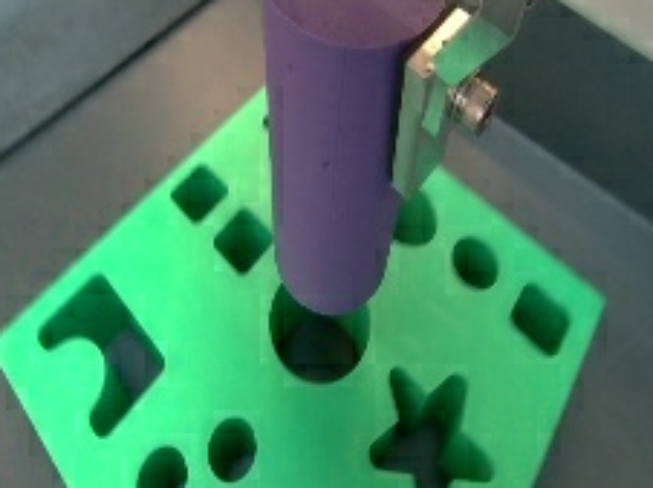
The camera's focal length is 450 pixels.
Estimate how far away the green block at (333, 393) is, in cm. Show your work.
Physical size ~ 24.6 cm
Edges: (63, 276), (532, 480)
Size in the image = sqrt((532 - 63)**2 + (480 - 276)**2) = 511 px
Depth = focal length * physical size / size in the image = 450 * 24.6 / 511 = 21.7 cm
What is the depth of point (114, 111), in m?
0.371
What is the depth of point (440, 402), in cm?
24.1
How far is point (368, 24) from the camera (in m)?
0.109
